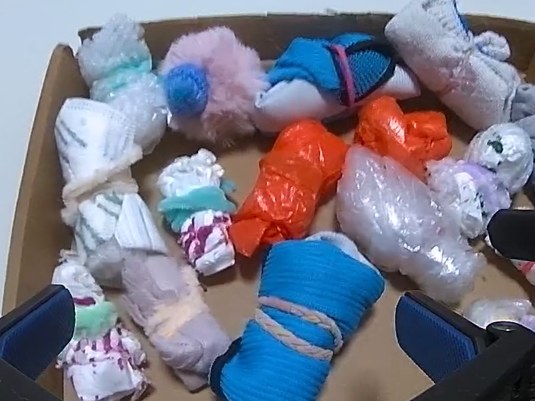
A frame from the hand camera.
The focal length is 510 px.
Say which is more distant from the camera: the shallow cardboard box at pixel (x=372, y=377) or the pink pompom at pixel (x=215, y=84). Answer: the pink pompom
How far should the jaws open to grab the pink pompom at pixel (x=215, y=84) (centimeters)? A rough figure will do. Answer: approximately 5 cm
